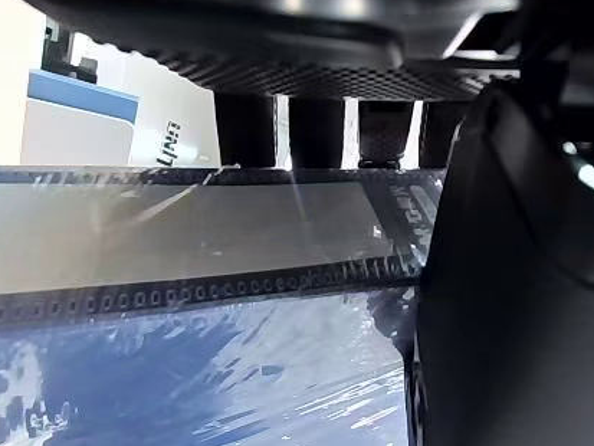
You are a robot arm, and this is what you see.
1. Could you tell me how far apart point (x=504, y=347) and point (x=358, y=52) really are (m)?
0.041m
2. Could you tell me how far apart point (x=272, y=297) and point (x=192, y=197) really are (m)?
0.028m
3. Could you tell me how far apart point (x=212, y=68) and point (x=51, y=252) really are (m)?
0.041m
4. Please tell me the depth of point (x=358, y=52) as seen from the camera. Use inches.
2.0in
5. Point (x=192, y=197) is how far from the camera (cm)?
8.8cm
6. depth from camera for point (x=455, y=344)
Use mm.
61mm
